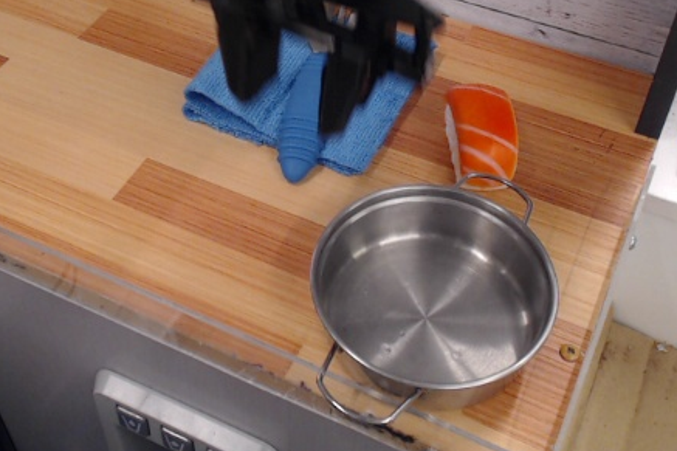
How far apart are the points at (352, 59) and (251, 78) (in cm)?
5.7
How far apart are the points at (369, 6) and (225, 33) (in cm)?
6.2
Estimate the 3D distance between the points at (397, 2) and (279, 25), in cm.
5.0
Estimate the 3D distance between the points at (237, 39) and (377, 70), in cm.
5.6
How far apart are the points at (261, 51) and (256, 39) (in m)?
0.01
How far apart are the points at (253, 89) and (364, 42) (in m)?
0.07
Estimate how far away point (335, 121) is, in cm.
36.5
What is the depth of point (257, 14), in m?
0.36
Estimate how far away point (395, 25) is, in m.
0.33
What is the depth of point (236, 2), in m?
0.35
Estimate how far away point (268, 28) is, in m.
0.36
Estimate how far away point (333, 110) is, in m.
0.36
